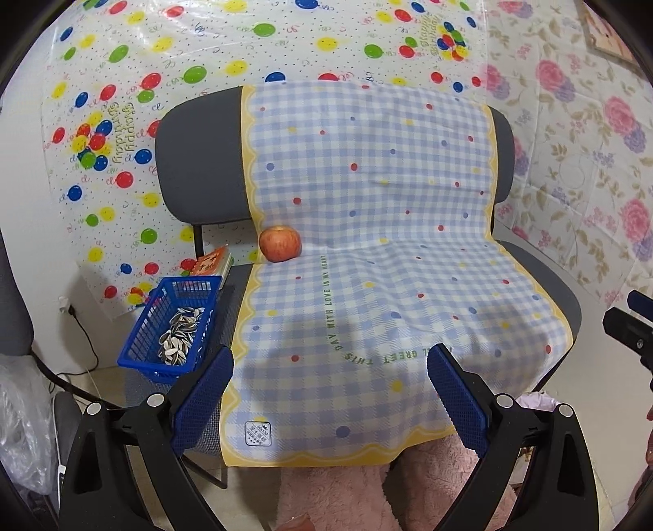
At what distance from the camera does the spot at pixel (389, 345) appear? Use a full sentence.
The spot at pixel (389, 345) appears at a camera distance of 29.2 cm.

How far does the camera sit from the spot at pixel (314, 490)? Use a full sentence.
From the lens, the spot at pixel (314, 490) is about 23.5 cm away.

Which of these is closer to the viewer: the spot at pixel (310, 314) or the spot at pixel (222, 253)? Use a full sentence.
In the depth comparison of the spot at pixel (310, 314) and the spot at pixel (222, 253), the closer one is the spot at pixel (310, 314).

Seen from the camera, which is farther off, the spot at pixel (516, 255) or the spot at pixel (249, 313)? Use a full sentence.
Between the spot at pixel (516, 255) and the spot at pixel (249, 313), the greater distance from the camera belongs to the spot at pixel (516, 255).

